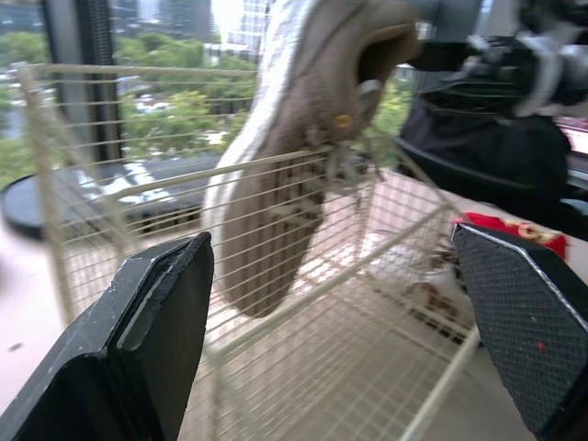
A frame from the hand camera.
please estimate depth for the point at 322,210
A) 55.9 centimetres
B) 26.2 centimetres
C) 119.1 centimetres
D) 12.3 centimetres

B

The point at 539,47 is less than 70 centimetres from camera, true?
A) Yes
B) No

A

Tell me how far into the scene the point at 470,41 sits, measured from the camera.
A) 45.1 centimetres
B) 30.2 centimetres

B

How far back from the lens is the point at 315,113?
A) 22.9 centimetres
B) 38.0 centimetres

A

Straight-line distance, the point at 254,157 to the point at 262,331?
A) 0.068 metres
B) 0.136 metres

B

